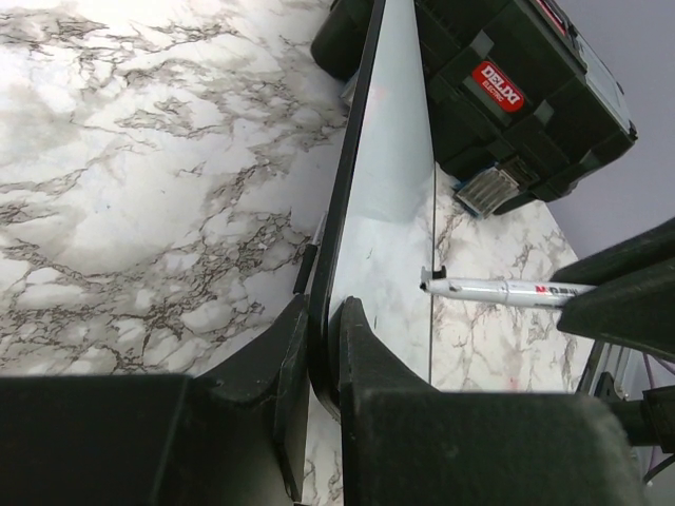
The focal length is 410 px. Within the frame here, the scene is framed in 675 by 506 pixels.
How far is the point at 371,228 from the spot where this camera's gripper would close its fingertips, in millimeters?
52

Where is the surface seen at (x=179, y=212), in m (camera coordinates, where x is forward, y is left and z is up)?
(0.334, 0.130, 0.037)

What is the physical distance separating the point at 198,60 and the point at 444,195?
0.360 meters

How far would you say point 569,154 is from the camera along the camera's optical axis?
53.4 cm

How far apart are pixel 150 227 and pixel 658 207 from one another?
2.740 feet

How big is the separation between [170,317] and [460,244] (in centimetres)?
40.3

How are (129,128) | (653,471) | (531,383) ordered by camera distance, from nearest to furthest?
1. (129,128)
2. (531,383)
3. (653,471)

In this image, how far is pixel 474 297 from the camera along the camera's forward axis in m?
0.152

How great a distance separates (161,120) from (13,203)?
0.136 meters

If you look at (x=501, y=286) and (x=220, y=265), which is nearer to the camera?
(x=501, y=286)

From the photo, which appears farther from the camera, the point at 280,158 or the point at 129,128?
the point at 280,158

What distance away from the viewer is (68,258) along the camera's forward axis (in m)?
0.273

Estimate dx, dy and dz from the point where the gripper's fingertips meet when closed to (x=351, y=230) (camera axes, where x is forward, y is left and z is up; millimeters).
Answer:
(4, -11, 29)

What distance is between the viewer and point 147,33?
1.249ft

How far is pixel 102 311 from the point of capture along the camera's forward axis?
10.79 inches

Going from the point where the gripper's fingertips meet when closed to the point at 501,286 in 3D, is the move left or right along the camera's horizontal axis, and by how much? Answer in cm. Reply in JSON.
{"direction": "right", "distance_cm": 6.5}

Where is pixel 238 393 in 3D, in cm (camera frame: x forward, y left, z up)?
(6.6, 1.6, -2.2)

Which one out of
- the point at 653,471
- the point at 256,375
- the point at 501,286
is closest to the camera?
the point at 256,375

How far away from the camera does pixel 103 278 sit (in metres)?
0.281

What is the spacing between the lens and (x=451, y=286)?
0.499ft

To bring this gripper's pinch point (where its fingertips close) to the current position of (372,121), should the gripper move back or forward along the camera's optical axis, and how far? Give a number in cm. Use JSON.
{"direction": "forward", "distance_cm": 4.4}

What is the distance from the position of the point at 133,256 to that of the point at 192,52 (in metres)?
0.230

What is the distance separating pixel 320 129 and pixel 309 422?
0.319 meters

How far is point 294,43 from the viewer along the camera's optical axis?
51.2 cm

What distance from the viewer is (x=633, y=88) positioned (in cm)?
69.4

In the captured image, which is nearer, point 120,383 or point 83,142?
point 120,383

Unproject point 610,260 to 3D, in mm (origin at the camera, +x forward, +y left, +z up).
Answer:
(147, -97, -1)
